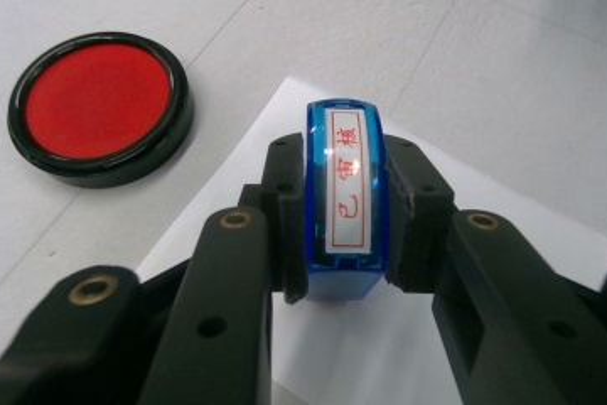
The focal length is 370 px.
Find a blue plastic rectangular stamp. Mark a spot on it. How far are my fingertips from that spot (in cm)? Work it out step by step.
Where the fingertips would meet: at (331, 186), depth ~ 10.8 cm
Blue plastic rectangular stamp: at (346, 176), depth ~ 8.1 cm
Ahead = object depth - fingertip depth = 8.1 - 10.8 = -2.7 cm
Right of the fingertips ~ 0.2 cm
Down from the fingertips ~ -0.1 cm
Total distance = sqrt(ahead**2 + right**2 + down**2) = sqrt((-2.7)**2 + 0.2**2 + (-0.1)**2) = 2.7 cm
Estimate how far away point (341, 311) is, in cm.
12.7
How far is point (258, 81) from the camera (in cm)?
16.4
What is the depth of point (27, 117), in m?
0.140
